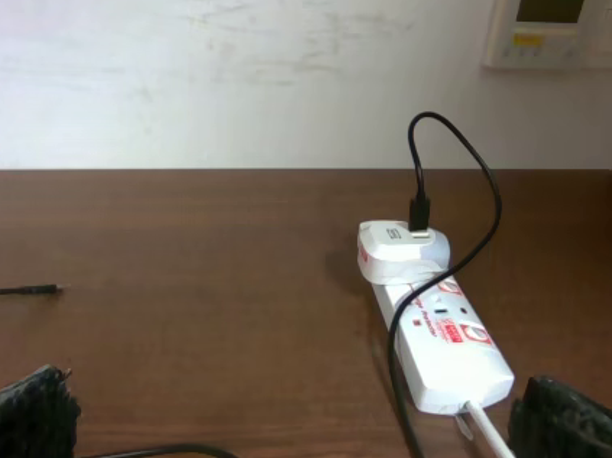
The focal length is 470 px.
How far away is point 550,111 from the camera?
0.636 m

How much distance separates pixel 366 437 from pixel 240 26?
45.0 cm

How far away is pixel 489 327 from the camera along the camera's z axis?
37.6 centimetres

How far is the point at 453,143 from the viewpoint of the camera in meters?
0.644

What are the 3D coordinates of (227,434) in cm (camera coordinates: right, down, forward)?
(-4.7, 12.2, 27.9)

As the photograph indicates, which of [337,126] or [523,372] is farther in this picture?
[337,126]

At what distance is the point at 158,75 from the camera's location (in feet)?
1.797

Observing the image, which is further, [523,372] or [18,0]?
[18,0]

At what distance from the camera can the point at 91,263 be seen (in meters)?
0.419

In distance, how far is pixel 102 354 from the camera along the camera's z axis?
0.326 meters

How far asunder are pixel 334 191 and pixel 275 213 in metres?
0.094

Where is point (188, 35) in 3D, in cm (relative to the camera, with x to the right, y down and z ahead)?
(-13.4, -22.2, 53.0)

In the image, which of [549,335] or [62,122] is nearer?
[549,335]

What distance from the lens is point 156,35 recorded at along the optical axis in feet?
1.725

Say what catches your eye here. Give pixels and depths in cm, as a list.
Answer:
- wall panel (563, 15): 55.9 cm
- strip (440, 334): 32.5 cm

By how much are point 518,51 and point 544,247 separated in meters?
0.254

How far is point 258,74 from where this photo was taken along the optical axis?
22.11 inches

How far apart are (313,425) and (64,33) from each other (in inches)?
19.25
